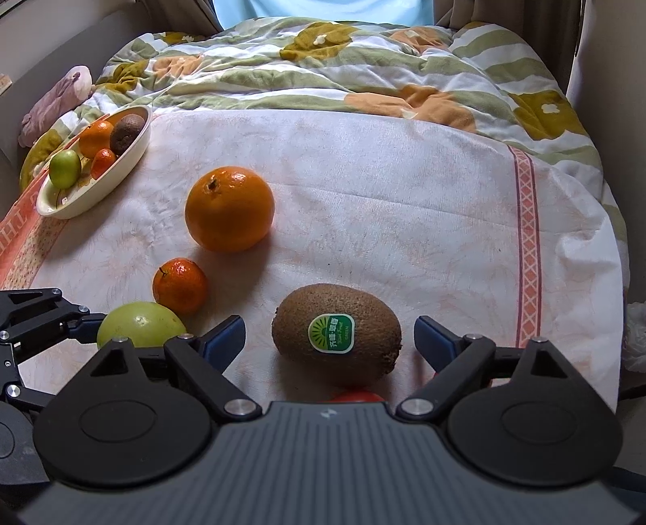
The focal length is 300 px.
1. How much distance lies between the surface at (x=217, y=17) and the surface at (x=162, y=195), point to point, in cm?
roughly 158.3 cm
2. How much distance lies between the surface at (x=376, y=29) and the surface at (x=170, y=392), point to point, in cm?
roughly 122.0 cm
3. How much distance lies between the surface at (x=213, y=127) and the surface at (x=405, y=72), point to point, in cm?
roughly 52.9 cm
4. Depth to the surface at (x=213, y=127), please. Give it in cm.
roughly 30.6 cm
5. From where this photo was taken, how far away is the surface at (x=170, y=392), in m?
roughly 0.057 m
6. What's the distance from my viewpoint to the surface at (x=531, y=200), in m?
roughly 0.192 m
